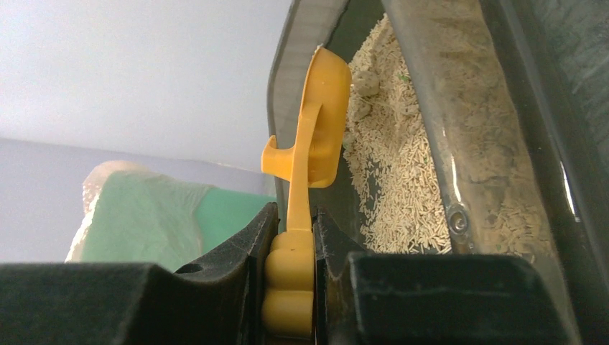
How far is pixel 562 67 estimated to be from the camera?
0.158 meters

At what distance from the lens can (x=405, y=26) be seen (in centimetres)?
13.1

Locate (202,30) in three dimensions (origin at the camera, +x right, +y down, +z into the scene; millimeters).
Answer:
(-205, -266, 587)

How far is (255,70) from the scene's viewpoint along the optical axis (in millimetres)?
671

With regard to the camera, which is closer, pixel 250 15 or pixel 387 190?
pixel 387 190

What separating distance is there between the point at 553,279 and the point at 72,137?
104.0cm

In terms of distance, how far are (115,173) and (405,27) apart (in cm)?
31.1

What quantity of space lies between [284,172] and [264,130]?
681 mm

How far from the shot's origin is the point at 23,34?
0.575 metres

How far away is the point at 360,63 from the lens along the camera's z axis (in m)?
0.327

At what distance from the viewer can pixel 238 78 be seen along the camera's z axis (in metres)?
0.691

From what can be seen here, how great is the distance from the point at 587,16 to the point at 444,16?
0.271 feet

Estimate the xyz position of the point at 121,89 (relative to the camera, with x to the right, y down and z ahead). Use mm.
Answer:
(-430, -185, 702)

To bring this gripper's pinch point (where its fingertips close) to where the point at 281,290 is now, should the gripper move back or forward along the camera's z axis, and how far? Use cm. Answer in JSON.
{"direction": "back", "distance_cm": 5.4}

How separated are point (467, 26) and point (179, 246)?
0.936ft

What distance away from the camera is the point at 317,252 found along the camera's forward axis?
86 millimetres

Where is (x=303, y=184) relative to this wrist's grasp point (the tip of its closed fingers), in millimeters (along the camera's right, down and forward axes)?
(2, -12, 0)

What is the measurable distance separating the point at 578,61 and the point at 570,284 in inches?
4.81

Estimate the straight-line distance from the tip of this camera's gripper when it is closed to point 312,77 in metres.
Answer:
0.093

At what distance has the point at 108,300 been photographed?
0.031m

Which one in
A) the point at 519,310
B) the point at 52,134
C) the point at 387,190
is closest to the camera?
the point at 519,310

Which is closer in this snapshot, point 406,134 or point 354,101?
point 406,134

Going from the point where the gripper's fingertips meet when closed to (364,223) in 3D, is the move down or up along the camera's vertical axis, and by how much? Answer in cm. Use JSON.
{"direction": "down", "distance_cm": 3.5}

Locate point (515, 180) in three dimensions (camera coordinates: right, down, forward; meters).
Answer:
(0.066, 0.003, 0.100)

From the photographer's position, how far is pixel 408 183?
24.9 centimetres

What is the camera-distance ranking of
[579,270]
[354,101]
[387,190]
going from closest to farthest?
[579,270]
[387,190]
[354,101]

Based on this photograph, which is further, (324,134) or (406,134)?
(406,134)
